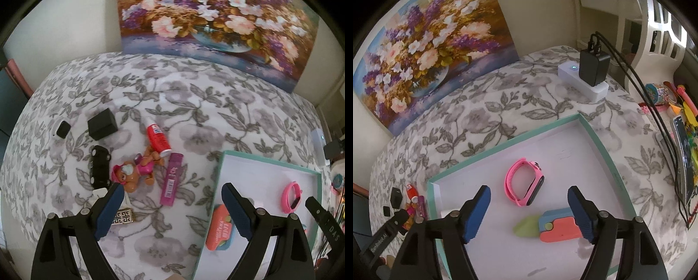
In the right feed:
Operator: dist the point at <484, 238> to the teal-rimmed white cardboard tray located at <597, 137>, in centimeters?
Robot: 22.1 centimeters
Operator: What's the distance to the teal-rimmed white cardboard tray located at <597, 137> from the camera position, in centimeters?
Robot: 16.5 centimeters
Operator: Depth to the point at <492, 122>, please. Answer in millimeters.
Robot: 248 millimeters
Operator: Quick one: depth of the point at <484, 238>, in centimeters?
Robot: 16.3 centimeters
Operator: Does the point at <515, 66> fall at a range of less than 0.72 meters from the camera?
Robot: yes
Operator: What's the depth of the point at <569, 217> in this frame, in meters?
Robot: 0.140 meters
